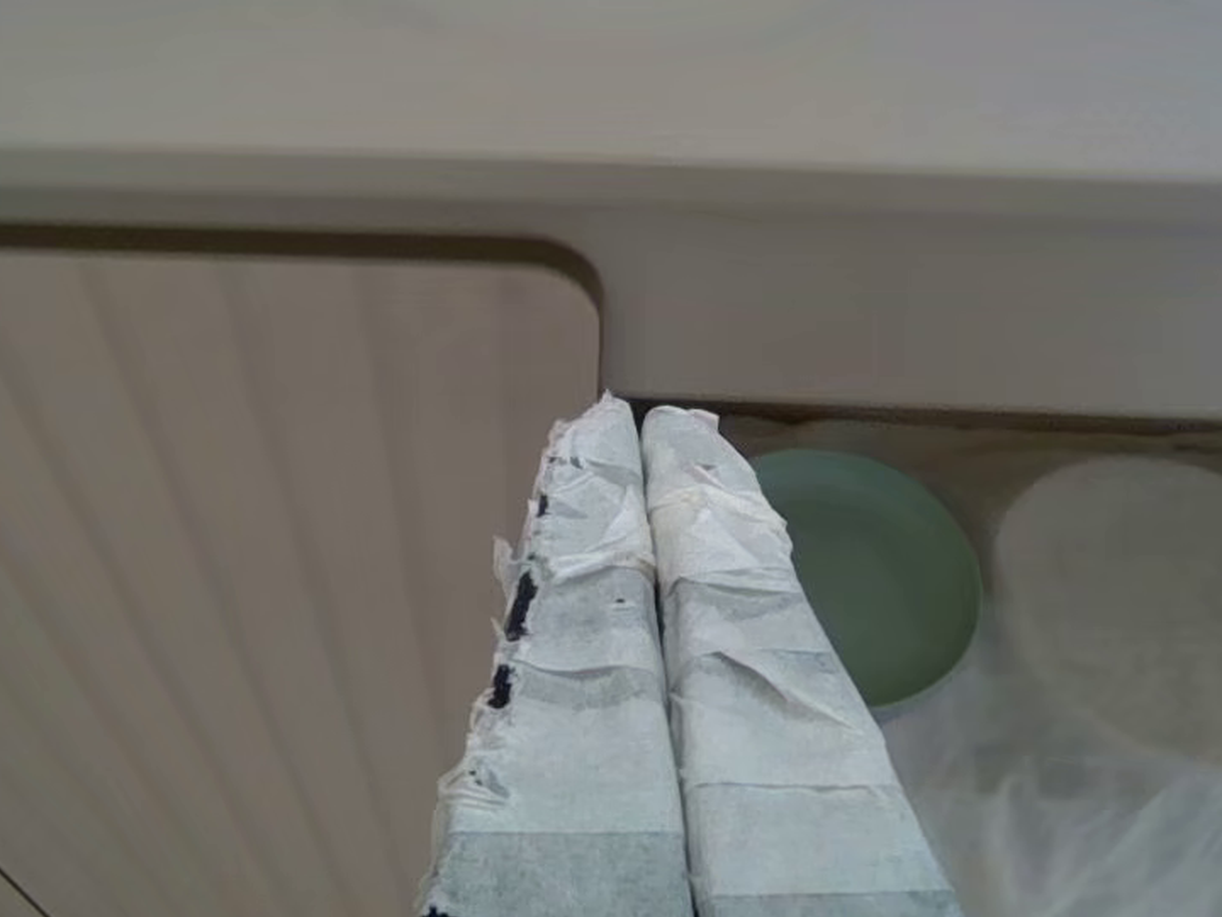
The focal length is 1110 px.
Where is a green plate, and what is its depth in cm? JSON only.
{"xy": [886, 573], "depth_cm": 73.1}
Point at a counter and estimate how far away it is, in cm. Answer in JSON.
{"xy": [545, 39], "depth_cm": 34.7}
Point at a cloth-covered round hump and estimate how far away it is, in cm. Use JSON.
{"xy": [1180, 608], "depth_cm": 71.7}
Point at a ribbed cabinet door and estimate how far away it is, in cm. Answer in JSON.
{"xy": [51, 600], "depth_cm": 48.3}
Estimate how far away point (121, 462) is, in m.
0.409
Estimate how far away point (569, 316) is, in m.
0.343
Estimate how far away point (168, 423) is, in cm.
39.1
